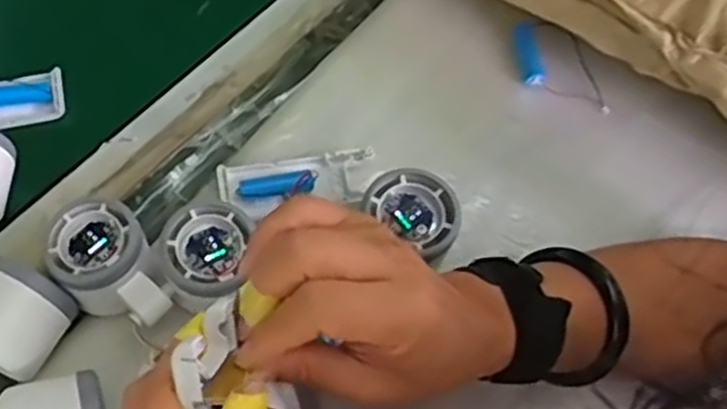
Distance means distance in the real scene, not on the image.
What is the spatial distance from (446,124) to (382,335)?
27.7cm

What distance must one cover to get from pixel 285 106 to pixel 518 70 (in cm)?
17.0

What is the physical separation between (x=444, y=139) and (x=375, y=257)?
0.25 m

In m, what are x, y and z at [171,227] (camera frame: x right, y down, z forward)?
(-0.114, 0.013, 0.435)

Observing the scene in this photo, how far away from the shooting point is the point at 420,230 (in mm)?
456

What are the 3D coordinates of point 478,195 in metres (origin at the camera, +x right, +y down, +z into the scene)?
(0.074, -0.006, 0.523)

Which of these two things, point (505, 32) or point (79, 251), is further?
point (505, 32)

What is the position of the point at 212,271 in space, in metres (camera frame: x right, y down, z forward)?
(-0.087, 0.038, 0.427)

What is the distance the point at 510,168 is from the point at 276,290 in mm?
281

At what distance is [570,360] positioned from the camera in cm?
40.3

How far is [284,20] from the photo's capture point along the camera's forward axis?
603mm

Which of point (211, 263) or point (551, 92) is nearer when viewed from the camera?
point (211, 263)

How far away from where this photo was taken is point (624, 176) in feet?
1.79

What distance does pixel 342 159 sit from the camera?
51.2cm

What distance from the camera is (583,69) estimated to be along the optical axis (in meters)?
0.57

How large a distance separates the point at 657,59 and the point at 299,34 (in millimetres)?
238

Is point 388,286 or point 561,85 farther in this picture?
point 561,85

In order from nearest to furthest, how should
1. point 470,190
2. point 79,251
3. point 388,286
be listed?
point 388,286
point 79,251
point 470,190

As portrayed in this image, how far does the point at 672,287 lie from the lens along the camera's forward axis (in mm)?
438

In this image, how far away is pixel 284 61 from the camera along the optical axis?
55.2 cm

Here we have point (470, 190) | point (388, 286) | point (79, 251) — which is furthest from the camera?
point (470, 190)

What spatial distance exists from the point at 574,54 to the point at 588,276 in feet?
0.72

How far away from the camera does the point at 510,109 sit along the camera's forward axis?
55.9 cm
